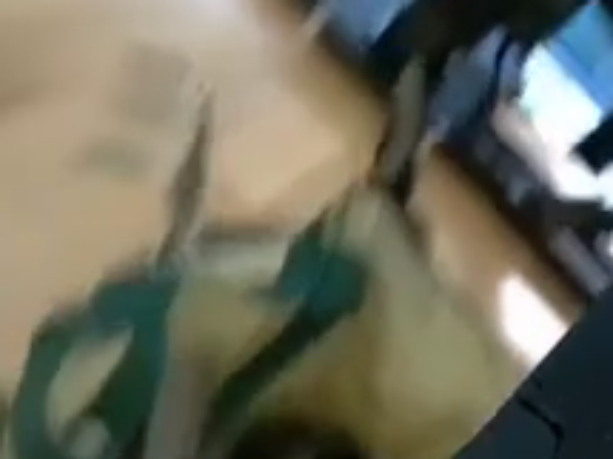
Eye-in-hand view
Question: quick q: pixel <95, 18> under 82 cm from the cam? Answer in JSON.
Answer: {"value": true}

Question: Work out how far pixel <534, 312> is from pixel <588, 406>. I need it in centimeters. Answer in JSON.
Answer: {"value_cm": 55.1}

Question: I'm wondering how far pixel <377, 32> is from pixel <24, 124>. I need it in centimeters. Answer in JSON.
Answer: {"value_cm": 27.4}

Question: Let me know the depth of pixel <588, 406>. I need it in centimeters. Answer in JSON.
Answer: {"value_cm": 7.1}

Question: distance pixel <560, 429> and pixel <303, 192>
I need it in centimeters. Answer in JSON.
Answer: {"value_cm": 46.8}

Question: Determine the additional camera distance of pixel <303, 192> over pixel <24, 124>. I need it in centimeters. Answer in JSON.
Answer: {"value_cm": 9.2}

